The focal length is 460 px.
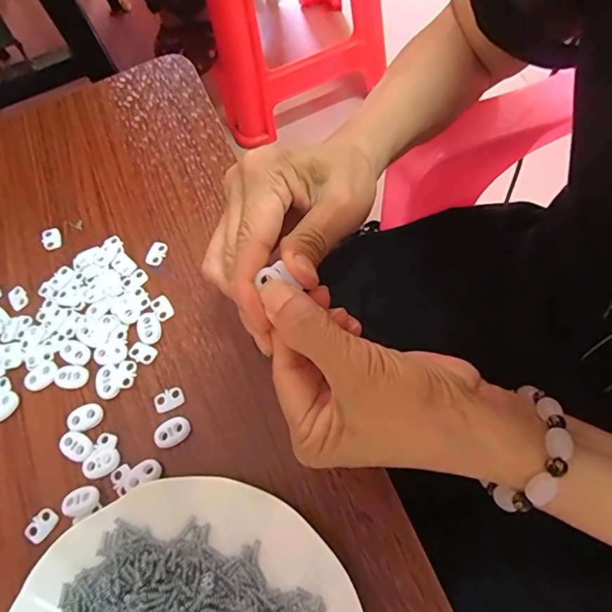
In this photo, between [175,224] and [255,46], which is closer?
[175,224]

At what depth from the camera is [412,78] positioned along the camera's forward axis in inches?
13.19

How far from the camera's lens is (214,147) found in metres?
0.389

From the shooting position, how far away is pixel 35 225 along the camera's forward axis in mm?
373

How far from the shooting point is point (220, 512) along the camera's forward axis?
0.257m

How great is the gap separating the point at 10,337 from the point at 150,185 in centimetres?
15.4

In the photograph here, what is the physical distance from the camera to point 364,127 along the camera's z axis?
0.955ft

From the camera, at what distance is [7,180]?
39.3cm

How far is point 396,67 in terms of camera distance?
356 mm

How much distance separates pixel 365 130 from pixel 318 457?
0.646 feet

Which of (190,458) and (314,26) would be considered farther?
(314,26)

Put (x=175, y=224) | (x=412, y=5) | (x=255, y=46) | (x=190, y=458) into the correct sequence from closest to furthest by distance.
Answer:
(x=190, y=458)
(x=175, y=224)
(x=255, y=46)
(x=412, y=5)

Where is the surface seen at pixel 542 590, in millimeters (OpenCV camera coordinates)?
(183, 220, 359)

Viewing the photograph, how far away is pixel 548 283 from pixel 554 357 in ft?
0.216

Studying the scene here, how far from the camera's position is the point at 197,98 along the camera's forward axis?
16.35 inches

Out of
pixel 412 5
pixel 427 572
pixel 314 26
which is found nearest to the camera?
pixel 427 572

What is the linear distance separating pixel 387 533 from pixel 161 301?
0.687 ft

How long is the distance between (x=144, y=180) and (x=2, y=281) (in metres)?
0.134

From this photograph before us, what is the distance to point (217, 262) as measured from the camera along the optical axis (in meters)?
0.252

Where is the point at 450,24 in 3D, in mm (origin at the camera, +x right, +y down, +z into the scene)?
(114, -223, 369)

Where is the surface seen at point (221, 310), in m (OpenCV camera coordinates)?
(-0.059, 0.003, 0.322)

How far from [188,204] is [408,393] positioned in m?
0.250

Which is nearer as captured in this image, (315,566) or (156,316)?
(315,566)
